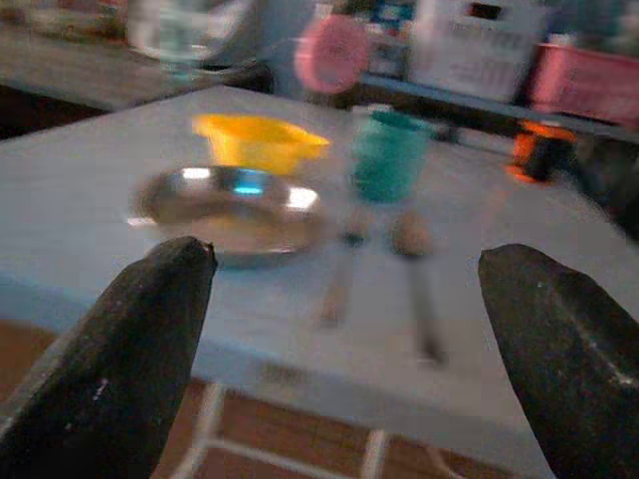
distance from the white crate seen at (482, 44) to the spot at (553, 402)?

About 888 mm

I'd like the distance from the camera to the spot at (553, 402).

About 71 mm

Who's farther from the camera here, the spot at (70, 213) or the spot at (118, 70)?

The spot at (118, 70)

